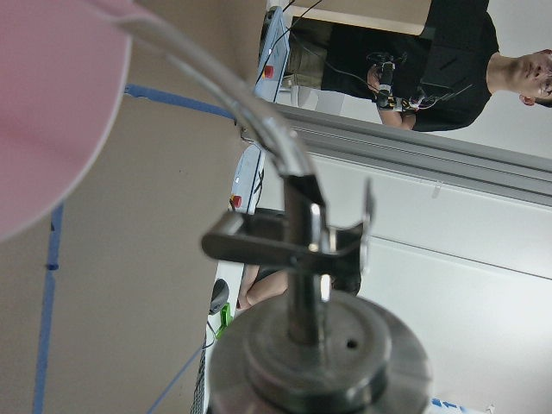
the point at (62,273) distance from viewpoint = 28.5cm
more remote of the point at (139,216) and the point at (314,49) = the point at (314,49)
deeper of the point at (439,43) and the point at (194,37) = the point at (439,43)
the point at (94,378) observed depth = 36.4cm
